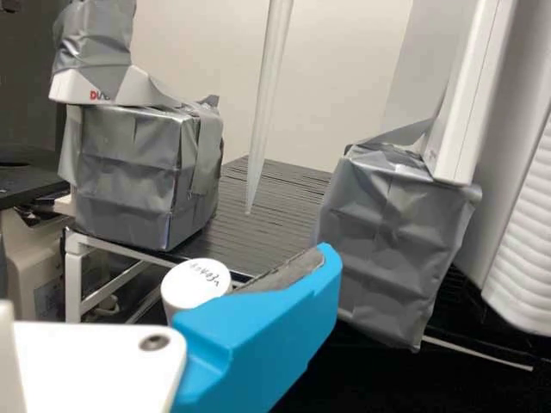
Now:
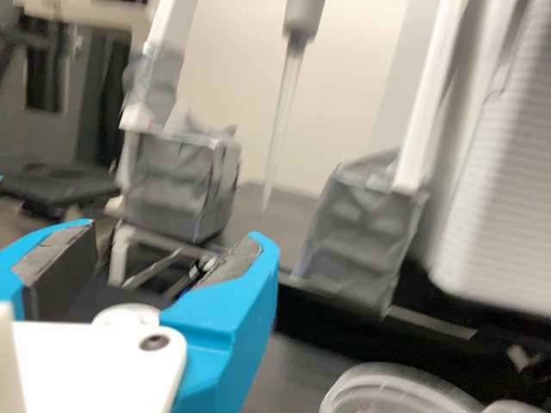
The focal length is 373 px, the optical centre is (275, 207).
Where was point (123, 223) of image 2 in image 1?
[72, 232]
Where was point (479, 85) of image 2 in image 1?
out of view
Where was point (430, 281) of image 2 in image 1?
[482, 301]
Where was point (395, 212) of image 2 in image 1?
[436, 210]
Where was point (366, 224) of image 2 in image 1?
[393, 229]
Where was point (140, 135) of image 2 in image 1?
[82, 111]
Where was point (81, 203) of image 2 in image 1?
[19, 204]
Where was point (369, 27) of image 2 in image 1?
out of view
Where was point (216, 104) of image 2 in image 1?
[203, 72]
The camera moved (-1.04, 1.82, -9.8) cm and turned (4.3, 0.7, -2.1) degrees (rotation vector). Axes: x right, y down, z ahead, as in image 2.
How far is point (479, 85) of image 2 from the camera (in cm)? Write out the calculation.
Same point in image 1: out of view, so can't triangulate
Estimated depth ~ 31.8 cm
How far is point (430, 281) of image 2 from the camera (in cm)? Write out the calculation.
Same point in image 1: (482, 301)
Lens distortion: small
With the camera's turn undone = (482, 301) rotated by (-4.3, -0.7, 2.1) degrees = (477, 338)
Disparity in y = 338 - 281 = 57 px
Pixels from centre = 338 - 207 = 131 px
Depth = (focal length * move down - pixels from centre * move ahead) / disparity = (373 * 1.82 - 131 * (-9.8)) / 57 = (678.86 - (-1283.8)) / 57 = 1962.66 / 57 = 34.4 cm
